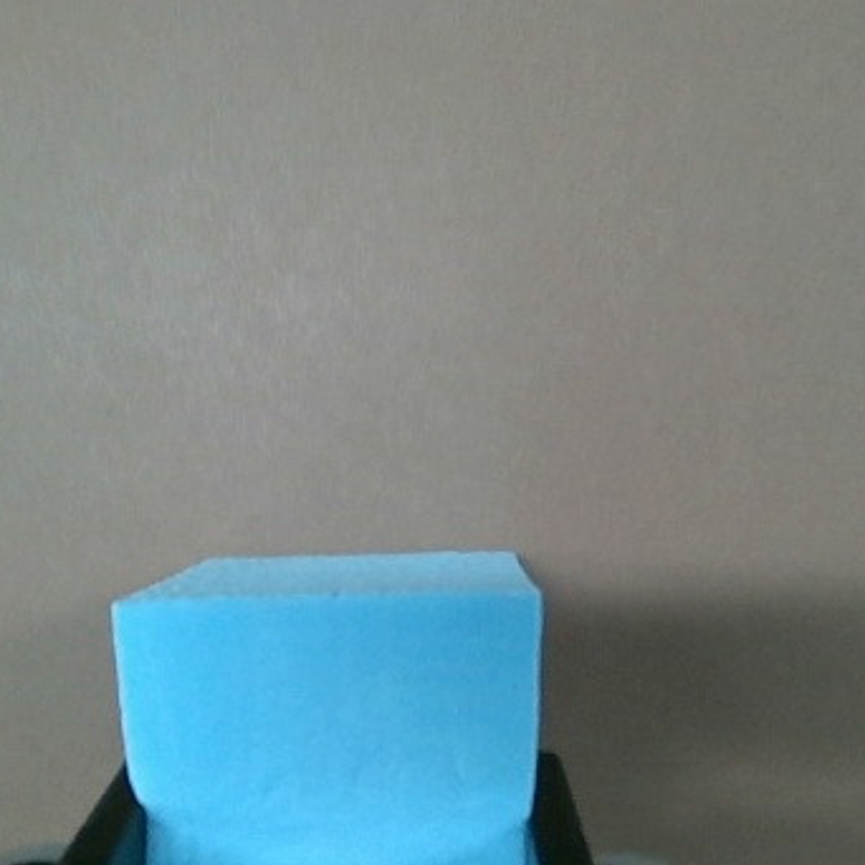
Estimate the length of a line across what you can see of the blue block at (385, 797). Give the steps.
Actual size ≈ 5.3 cm
Endpoints: (140, 797), (529, 797)
Size in the image = 529 - 140 = 389 px
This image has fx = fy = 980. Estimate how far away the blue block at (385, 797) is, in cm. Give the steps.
Distance from the camera = focal length × actual size / size in the image = 980 × 5.3 / 389 = 13.4 cm
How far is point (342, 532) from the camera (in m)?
0.196
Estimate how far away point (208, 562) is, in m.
0.189
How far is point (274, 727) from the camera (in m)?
0.132
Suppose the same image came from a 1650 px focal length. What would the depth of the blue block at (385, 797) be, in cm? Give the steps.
Distance from the camera = focal length × actual size / size in the image = 1650 × 5.3 / 389 = 22.5 cm
